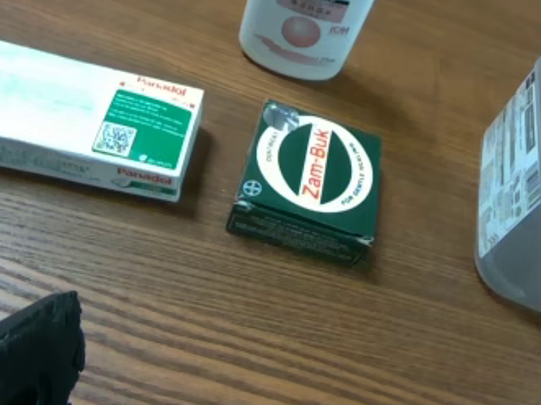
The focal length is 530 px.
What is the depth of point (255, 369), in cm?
20.4
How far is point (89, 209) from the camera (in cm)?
22.2
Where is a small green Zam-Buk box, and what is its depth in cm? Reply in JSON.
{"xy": [304, 206], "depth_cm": 22.6}
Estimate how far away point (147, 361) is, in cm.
19.4
